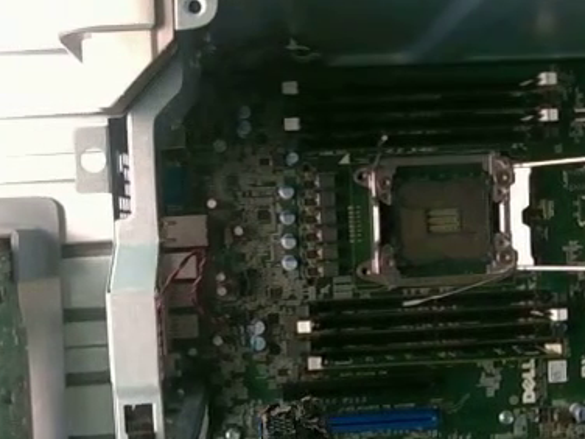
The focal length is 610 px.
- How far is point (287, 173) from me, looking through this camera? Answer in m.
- 0.359 meters
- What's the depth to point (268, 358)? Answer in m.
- 0.358 meters
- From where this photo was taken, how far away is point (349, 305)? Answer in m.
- 0.359 meters
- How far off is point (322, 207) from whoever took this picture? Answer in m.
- 0.357 meters
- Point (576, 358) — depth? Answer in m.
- 0.373 meters
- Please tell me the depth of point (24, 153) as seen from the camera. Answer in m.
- 0.368 meters
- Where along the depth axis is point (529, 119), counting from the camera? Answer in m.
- 0.365 meters
